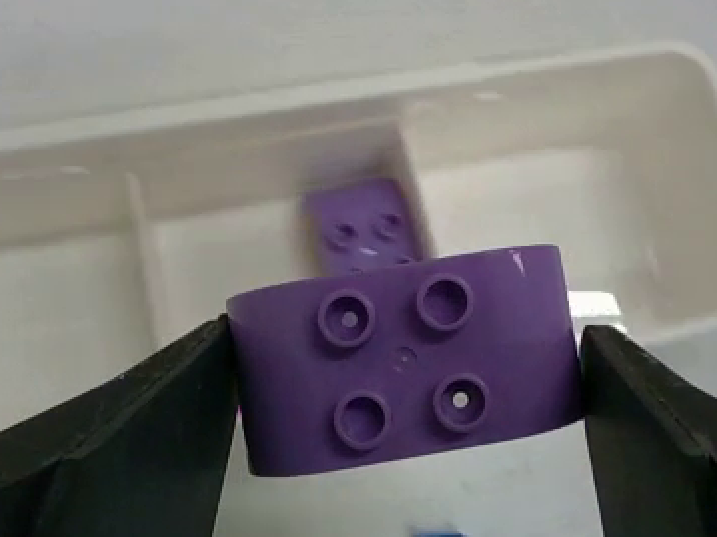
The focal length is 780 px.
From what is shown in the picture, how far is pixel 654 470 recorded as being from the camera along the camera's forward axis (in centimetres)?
9.5

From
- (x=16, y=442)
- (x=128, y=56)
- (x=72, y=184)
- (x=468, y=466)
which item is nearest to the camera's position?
(x=16, y=442)

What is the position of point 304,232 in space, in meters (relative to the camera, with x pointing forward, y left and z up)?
(0.282, 0.019, 0.013)

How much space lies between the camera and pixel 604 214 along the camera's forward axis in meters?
0.30

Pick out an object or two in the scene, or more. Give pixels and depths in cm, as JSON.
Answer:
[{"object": "purple lego block", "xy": [404, 358], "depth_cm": 12.9}]

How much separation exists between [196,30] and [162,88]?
2.7 cm

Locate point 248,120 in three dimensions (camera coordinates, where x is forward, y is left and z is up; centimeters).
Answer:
(23.3, 3.2, 4.3)

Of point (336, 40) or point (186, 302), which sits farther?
point (336, 40)

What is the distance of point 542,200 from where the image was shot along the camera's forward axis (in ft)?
0.97

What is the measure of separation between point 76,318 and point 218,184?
0.208 ft

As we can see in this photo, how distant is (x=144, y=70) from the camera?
0.30 m

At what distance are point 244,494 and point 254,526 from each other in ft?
0.04

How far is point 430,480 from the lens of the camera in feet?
0.87

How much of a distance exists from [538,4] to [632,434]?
25.7 cm

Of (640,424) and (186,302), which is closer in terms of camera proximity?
(640,424)

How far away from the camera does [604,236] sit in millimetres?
294

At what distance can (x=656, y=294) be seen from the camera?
11.40 inches

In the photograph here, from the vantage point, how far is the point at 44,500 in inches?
3.06
